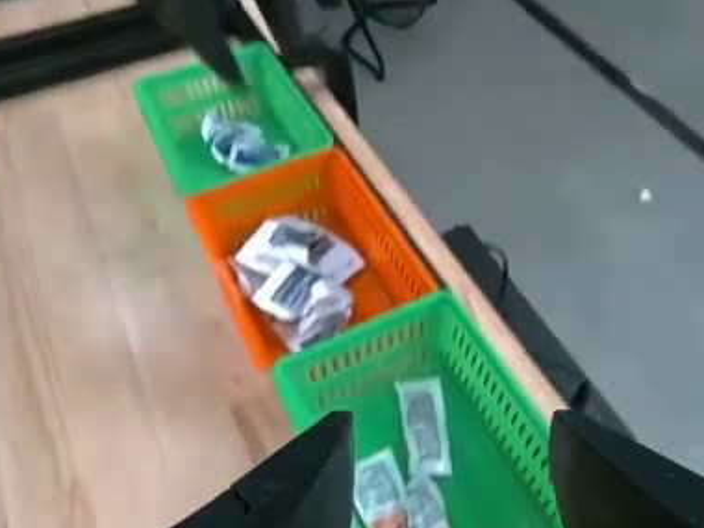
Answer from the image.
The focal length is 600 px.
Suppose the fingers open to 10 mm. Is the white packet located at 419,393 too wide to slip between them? yes
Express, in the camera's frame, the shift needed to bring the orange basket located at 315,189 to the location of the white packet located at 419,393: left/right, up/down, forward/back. right 74 mm, then down 141 mm, then back 69 mm
